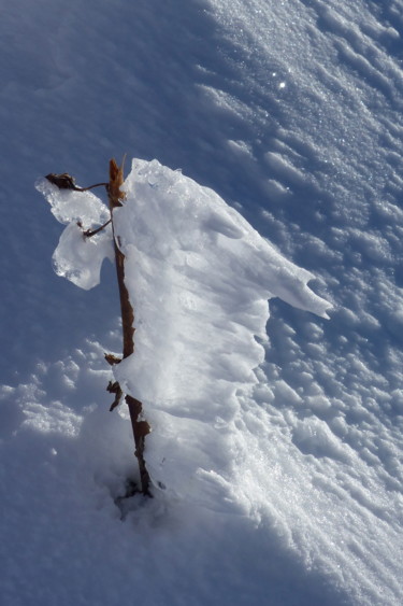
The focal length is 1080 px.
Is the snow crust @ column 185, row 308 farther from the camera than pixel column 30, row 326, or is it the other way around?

pixel column 30, row 326

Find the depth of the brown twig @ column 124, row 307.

66.0 centimeters

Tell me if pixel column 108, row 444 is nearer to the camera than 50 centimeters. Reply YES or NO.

NO

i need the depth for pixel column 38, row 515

65.5 centimeters

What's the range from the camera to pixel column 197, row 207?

62.0 centimeters

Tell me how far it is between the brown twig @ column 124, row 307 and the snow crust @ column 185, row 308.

4.2 centimeters

